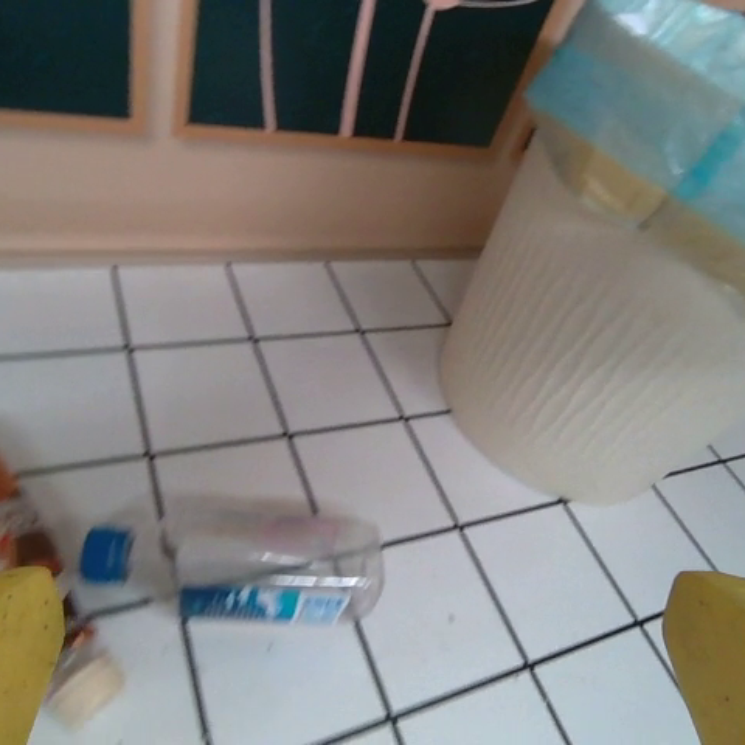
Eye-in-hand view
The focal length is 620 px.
(1) In photo terms, if a rope tied to the small whitish cap at (87, 683) is pulled rightwards, does the small whitish cap at (87, 683) move toward the centre or away from the centre?
Solution: toward the centre
(2) Which edge of the image, left or right, is the small whitish cap at (87, 683) closer to than the gripper is?
Solution: left
